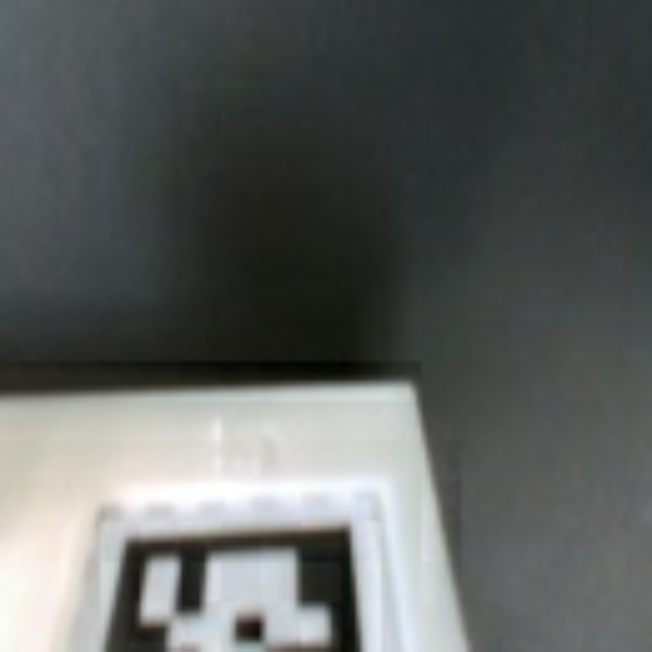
- When you look at this photo, can you tell me which of the two, point (453, 398) or point (62, 423), is positioned farther away from the camera that took it?
= point (453, 398)
- Guess how far point (273, 383) is from the lens. I need it in mm. Leave out the unit.
= 104
- What distance is point (483, 72) from the camera at (mm)? Leave out the unit.
= 97
- Point (478, 323) is how far from the camera (mm)? Leave out the unit.
= 103
- Give me the depth of point (529, 514). I need it in mm. Leave out the unit.
= 108
